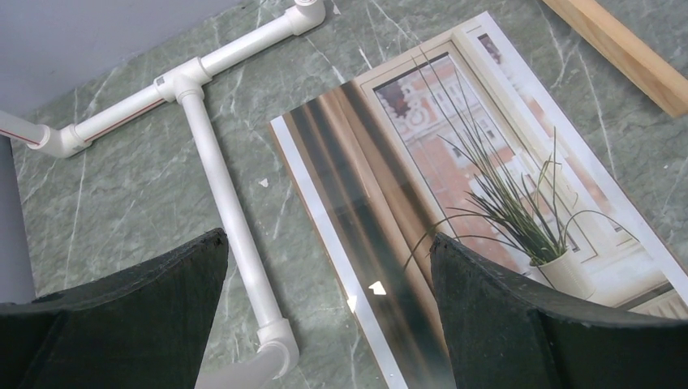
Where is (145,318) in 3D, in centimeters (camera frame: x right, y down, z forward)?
(-4.9, 3.1, 8.7)

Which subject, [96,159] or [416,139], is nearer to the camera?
[416,139]

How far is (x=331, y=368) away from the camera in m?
0.358

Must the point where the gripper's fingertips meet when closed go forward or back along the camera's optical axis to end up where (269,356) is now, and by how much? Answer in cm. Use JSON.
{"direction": "forward", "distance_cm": 15.2}

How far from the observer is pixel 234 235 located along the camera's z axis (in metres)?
0.382

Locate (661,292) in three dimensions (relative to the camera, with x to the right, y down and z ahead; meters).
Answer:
(0.299, 0.090, 0.325)

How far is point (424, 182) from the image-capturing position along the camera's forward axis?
38.6cm

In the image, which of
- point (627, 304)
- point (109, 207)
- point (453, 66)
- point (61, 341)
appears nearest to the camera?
point (61, 341)

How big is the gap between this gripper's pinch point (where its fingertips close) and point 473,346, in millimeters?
71

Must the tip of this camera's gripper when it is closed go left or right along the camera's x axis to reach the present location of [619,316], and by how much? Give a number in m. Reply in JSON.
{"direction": "right", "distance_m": 0.062}

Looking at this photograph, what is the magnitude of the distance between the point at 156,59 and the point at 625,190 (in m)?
0.606

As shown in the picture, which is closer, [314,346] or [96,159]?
[314,346]

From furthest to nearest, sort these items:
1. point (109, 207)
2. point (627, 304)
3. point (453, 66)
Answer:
point (109, 207) > point (453, 66) > point (627, 304)

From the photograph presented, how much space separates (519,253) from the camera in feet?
1.155

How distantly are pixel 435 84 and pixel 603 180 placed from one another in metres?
0.204

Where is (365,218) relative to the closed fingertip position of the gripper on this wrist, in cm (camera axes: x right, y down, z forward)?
(3.1, 0.6, 23.9)

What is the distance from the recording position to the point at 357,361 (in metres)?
0.355

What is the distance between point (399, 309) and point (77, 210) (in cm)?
42.8

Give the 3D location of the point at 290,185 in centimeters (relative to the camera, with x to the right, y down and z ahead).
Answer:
(-6.2, -1.4, 41.5)

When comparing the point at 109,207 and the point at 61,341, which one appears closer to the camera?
the point at 61,341

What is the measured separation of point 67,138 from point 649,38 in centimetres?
71.0

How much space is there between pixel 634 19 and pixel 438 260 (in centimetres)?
45.7

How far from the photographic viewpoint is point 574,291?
13.22 inches

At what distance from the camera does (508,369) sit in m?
0.078

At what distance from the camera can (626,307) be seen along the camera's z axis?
0.325 m

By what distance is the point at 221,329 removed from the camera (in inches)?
15.20

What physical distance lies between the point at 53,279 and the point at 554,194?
0.597 m
